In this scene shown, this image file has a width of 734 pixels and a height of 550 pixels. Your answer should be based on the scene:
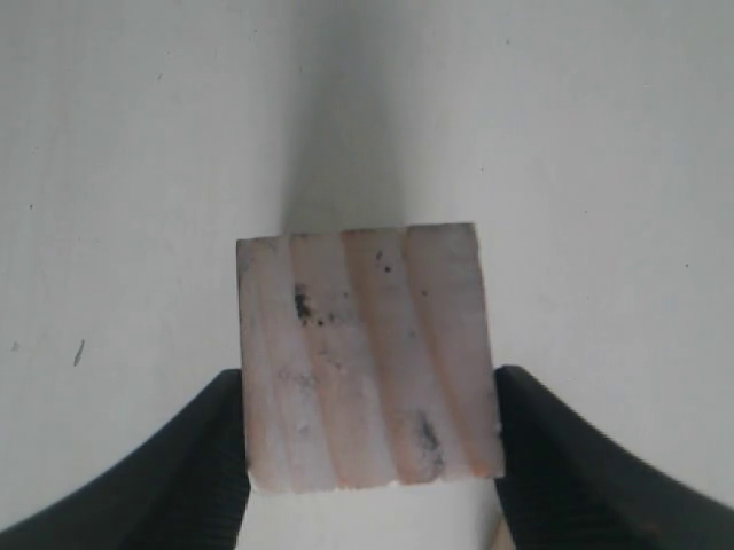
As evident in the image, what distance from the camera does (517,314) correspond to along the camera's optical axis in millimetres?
335

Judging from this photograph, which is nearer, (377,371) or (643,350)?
(377,371)

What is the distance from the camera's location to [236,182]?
13.13 inches

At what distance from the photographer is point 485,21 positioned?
37.1 centimetres

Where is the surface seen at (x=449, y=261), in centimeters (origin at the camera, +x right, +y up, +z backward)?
(1.6, -0.2, -10.6)

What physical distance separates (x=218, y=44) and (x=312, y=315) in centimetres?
29.4

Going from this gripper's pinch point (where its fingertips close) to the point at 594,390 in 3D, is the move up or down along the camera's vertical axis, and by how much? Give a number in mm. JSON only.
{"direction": "down", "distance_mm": 46}

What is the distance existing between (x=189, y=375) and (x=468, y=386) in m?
0.241

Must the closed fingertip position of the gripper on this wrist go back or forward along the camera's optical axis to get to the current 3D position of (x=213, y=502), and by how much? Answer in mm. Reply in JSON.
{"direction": "back", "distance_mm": 29}

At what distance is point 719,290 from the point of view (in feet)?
1.152

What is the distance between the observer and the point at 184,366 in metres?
0.310

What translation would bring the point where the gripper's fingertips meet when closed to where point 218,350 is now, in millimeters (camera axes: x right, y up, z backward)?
(-83, -20, -194)

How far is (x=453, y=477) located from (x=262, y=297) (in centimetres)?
4.8

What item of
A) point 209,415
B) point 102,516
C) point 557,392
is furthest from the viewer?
point 557,392

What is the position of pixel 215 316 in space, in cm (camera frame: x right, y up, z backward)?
(-8.4, -3.5, -31.7)

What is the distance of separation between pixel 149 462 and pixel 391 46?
1.070 feet

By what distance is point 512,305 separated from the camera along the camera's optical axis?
1.102 ft

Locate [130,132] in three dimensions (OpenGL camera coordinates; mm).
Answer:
(-137, 71, -333)

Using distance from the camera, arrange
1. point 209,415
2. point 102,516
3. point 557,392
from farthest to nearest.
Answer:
point 557,392, point 209,415, point 102,516

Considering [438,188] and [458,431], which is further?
[438,188]

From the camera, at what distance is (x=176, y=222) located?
0.325m

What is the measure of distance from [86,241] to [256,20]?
0.553 ft

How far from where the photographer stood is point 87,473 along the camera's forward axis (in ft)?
0.967

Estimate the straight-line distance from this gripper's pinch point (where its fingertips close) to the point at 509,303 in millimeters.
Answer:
232

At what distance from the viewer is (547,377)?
330 millimetres

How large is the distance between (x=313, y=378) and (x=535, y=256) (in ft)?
0.874

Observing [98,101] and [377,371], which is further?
[98,101]
